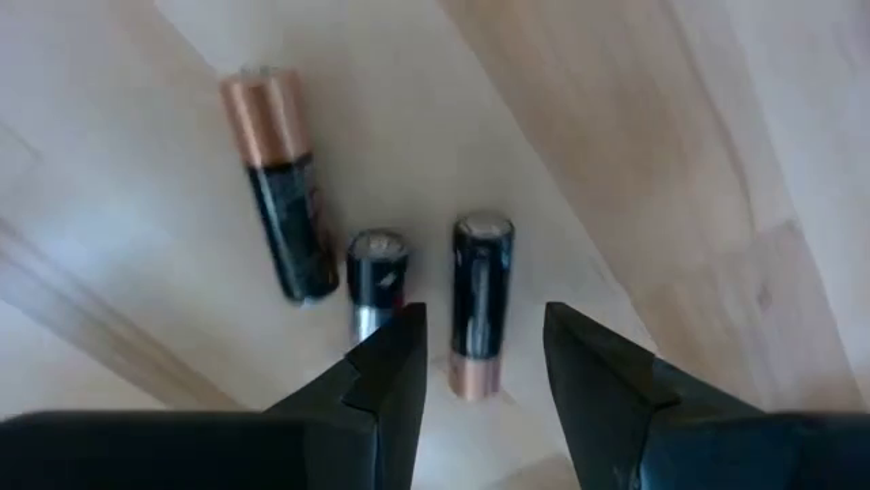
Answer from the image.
Operator: Is the black-and-copper battery at <481, 229> more than 30 mm in width?
Robot: nope
Operator: Distance of the black-and-copper battery at <481, 229> from the lens, in mm?
Robot: 97
